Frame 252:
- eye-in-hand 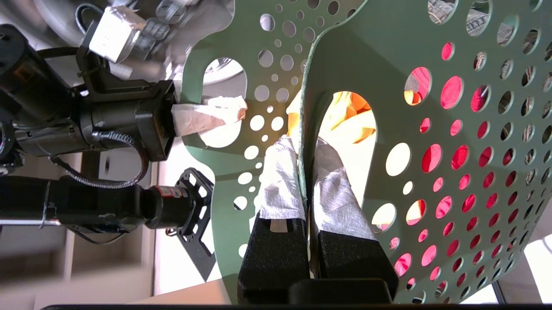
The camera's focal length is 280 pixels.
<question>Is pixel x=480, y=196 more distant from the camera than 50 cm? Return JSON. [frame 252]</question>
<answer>{"answer": false}</answer>
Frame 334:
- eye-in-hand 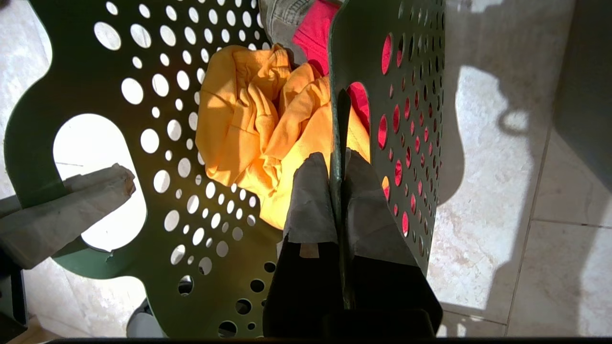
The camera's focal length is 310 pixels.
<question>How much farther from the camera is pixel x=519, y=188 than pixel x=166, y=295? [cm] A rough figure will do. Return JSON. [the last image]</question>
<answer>{"answer_cm": 23}</answer>
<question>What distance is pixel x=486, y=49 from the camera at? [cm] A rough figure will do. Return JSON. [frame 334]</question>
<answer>{"answer_cm": 41}</answer>
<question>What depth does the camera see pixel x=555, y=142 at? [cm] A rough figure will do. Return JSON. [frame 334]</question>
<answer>{"answer_cm": 42}</answer>
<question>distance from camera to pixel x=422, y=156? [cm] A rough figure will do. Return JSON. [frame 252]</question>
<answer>{"answer_cm": 17}</answer>
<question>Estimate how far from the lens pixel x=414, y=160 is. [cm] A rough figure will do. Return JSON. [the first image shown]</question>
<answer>{"answer_cm": 17}</answer>
